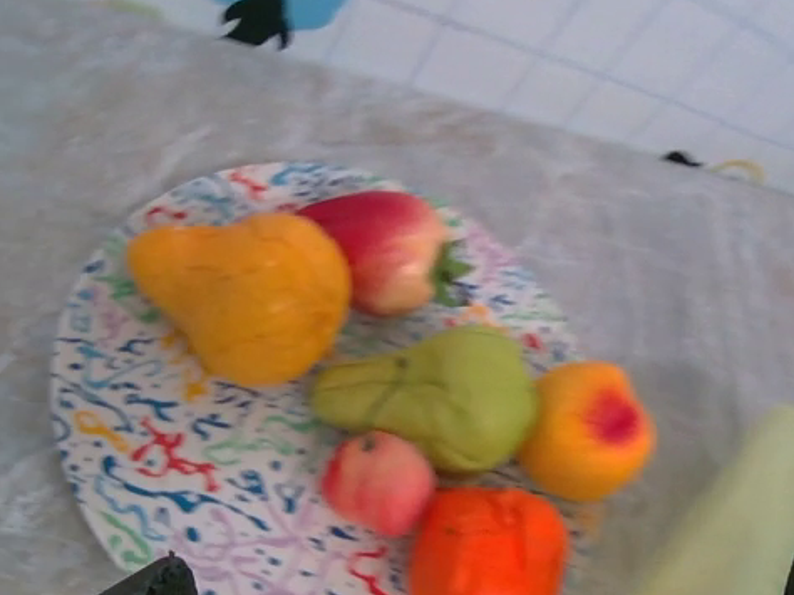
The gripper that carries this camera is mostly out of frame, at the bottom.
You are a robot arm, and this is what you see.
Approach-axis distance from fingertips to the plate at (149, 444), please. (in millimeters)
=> around 132 mm
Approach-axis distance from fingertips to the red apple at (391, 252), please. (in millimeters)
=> around 206 mm
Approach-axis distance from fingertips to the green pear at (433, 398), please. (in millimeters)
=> around 154 mm
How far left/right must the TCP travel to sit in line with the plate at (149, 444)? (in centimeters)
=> 12.5 cm to the left
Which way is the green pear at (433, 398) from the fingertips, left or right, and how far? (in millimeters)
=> 21 mm to the left
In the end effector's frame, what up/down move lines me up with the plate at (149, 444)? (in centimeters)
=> 6.6 cm down
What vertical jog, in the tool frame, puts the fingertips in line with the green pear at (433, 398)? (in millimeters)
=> 58 mm down
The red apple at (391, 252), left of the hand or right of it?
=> left
